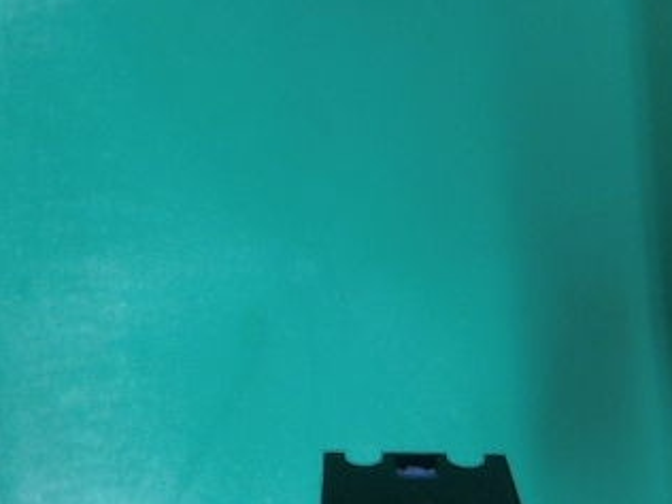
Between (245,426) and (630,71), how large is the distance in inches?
5.59

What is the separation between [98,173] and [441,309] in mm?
104

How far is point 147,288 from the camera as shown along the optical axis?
277 mm

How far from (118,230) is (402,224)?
0.080 meters

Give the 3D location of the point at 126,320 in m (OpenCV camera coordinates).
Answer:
(-0.059, 0.019, 0.277)

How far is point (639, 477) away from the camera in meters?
0.257

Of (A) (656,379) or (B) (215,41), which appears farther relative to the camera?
(B) (215,41)

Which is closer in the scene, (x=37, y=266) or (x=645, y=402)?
(x=645, y=402)

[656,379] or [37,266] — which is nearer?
[656,379]

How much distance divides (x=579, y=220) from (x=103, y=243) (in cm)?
13.2

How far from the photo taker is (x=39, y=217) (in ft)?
0.923

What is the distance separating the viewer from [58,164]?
0.926 feet

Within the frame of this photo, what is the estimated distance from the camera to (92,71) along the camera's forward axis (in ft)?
0.931

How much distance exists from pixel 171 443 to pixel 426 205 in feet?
0.318

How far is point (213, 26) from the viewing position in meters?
0.282

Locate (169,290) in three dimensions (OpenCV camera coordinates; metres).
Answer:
(-0.047, 0.011, 0.276)

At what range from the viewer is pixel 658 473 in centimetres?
25.7

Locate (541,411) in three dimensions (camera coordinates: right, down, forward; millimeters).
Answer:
(55, 43, 262)

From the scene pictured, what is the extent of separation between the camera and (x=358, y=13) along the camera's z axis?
10.93 inches

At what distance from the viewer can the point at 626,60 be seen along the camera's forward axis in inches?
10.55

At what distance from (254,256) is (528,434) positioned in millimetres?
90
